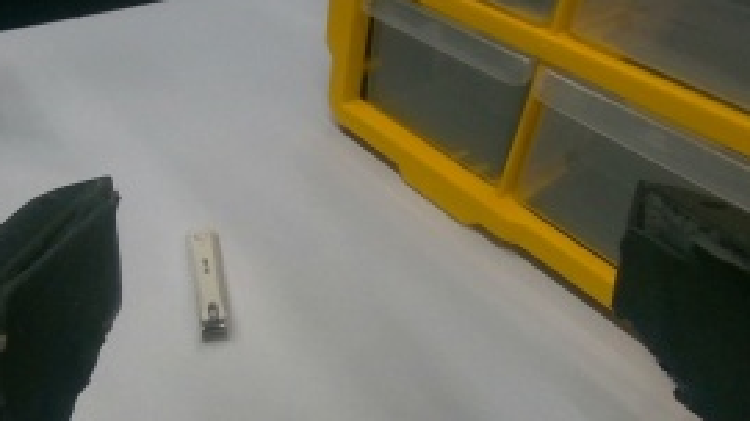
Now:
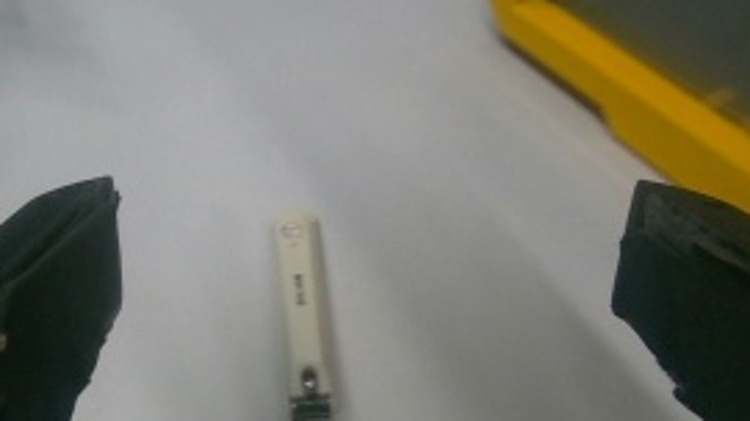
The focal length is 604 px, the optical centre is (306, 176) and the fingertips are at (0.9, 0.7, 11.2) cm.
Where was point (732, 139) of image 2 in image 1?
[465, 178]
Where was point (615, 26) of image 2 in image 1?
[402, 115]
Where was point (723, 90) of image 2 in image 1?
[462, 151]
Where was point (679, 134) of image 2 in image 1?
[437, 176]
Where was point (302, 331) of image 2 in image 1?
[207, 286]
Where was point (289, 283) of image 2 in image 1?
[199, 263]
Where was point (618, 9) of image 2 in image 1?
[402, 105]
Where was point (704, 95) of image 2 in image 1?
[451, 154]
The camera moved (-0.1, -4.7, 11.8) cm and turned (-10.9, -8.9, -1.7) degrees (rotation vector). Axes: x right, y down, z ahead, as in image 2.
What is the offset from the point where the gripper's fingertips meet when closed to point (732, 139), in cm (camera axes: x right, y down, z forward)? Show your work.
Same point in image 1: (465, 178)
Lens distortion: small
Corrected for the turn = (465, 178) rotated by (10.9, 8.9, 1.7) degrees = (576, 65)
Parallax in x = 576 - 732 = -156 px
Pixels from centre = 576 - 306 = 270 px
Depth = (focal length * move right - pixels from centre * move ahead) / parallax = (604 * (-0.1) - 270 * 11.8) / (-156) = (-60.4 - 3186) / (-156) = -3246.4 / (-156) = 20.8 cm
Right of the camera = (x - centre x) * depth / focal length = (732 - 306) * 20.8 / 604 = 14.7 cm
Down from the camera = (y - centre y) * depth / focal length = (139 - 176) * 20.8 / 604 = -1.3 cm
Offset = (right, down, depth) - fingertips = (14.7, -1.3, 20.8) - (0.9, 0.7, 11.2) = (13.8, -2.0, 9.6) cm
Would the fingertips close on that exact spot? no
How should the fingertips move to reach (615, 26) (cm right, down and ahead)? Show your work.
Same point in image 1: (402, 115)
Lens distortion: small
Corrected for the turn = (402, 115) rotated by (10.9, 8.9, 1.7) degrees = (511, -5)
Parallax in x = 511 - 615 = -104 px
Pixels from centre = 511 - 306 = 205 px
Depth = (focal length * move right - pixels from centre * move ahead) / parallax = (604 * (-0.1) - 205 * 11.8) / (-104) = (-60.4 - 2419) / (-104) = -2479.4 / (-104) = 23.8 cm
Right of the camera: about 12.3 cm
Down from the camera: about -6.0 cm
Offset = (right, down, depth) - fingertips = (12.3, -6.0, 23.8) - (0.9, 0.7, 11.2) = (11.4, -6.7, 12.6) cm
Would the fingertips close on that exact spot? no
